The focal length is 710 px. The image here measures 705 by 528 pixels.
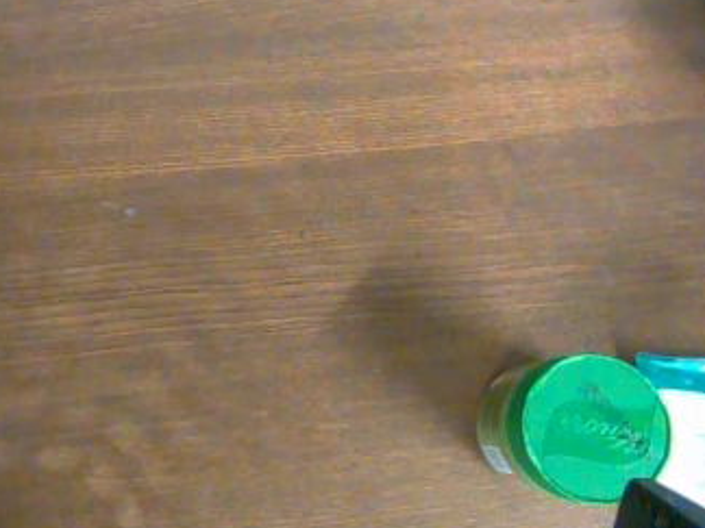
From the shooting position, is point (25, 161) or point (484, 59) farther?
point (484, 59)

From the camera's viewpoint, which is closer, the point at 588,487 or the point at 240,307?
the point at 588,487

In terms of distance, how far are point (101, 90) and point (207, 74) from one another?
0.226 ft

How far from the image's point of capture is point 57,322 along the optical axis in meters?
0.40

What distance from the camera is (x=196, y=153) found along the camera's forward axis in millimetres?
432

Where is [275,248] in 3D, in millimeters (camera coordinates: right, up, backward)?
(-47, 9, -421)

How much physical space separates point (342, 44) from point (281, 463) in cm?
26.2

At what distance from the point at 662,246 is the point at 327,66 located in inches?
8.99

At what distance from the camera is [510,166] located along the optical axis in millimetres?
442

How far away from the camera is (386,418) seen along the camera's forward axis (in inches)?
15.86

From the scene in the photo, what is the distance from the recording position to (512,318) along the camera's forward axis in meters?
0.42

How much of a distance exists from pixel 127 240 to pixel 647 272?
1.008 feet

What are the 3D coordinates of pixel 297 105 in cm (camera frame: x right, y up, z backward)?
(-3.6, 9.9, -44.3)

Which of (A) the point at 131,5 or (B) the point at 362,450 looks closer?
(B) the point at 362,450

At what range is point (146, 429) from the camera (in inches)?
15.41

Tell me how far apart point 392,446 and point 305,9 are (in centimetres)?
27.8

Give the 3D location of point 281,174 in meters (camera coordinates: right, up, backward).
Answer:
(-0.044, 0.054, -0.432)

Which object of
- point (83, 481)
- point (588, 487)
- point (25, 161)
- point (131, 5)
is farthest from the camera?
point (131, 5)

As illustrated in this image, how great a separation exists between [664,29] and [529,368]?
10.12 inches

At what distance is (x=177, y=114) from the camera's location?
0.44 m

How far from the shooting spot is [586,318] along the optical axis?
1.390 ft

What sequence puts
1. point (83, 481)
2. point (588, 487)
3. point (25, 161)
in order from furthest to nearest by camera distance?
point (25, 161) > point (83, 481) > point (588, 487)

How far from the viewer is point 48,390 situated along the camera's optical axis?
15.45 inches
